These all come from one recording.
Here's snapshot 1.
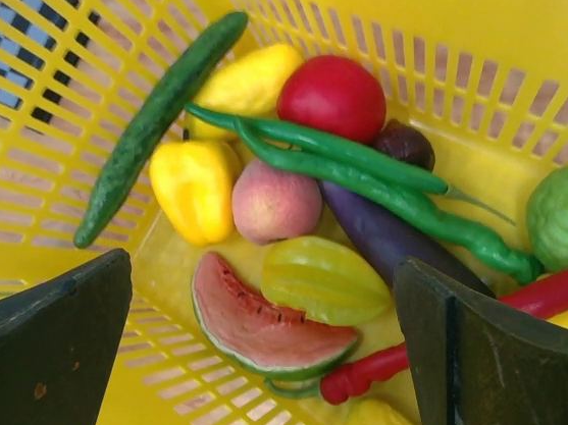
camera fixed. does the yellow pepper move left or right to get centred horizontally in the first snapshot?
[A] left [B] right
[B]

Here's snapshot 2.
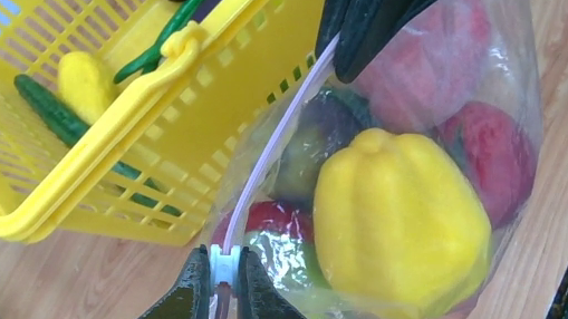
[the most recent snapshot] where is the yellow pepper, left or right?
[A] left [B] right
[B]

